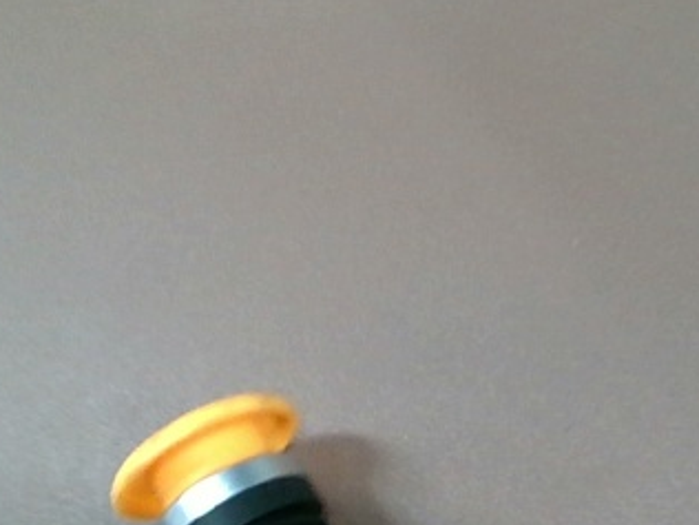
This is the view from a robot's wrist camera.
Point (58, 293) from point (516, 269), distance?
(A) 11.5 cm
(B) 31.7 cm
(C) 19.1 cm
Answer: A
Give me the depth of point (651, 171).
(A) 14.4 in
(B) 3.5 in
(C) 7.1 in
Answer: C
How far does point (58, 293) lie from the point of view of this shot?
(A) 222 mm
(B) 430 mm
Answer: A
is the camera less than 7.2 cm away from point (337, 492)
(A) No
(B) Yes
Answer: A
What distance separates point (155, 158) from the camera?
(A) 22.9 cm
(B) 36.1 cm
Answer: A
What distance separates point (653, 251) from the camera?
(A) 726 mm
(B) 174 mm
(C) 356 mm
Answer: B
